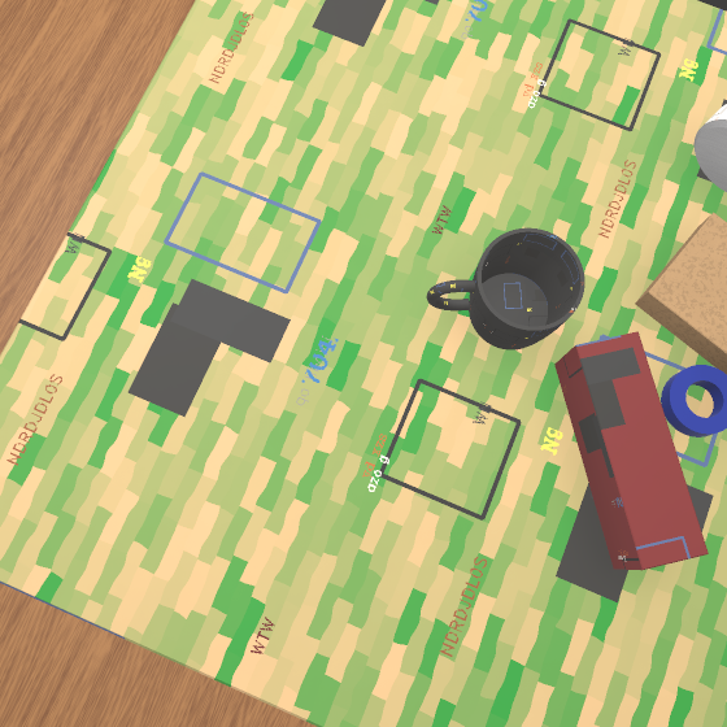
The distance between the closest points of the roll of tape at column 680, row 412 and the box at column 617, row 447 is 2.8 centimeters.
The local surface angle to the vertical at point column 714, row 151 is 0 degrees.
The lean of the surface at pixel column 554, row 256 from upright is 2 degrees.
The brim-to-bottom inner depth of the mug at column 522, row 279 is 8.0 centimeters.
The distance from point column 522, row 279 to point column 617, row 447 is 17.7 centimeters.
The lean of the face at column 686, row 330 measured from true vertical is 1 degree.
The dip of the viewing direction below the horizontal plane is 76 degrees.
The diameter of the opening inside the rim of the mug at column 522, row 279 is 7.8 centimeters.
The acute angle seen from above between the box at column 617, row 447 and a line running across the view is 77 degrees.
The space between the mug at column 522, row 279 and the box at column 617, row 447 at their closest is 1.9 centimeters.
